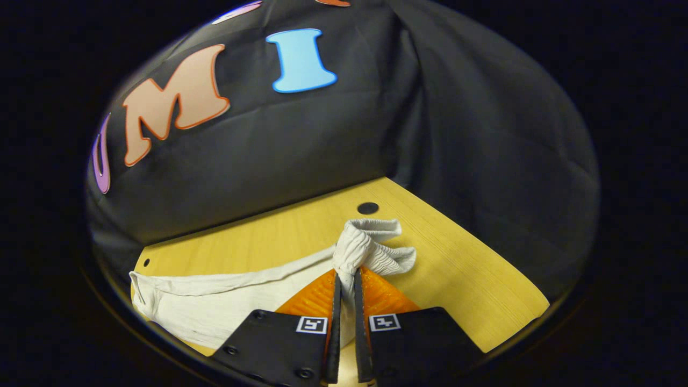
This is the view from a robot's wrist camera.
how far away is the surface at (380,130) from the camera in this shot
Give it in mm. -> The camera is 537mm from the surface at (380,130).
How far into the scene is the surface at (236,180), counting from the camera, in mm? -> It's about 405mm away.
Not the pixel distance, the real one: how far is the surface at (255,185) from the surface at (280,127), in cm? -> approx 19.5cm
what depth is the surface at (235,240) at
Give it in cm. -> It's roughly 42.5cm from the lens.
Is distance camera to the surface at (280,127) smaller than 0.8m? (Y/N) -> Y.
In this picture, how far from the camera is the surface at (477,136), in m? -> 0.465m or so.
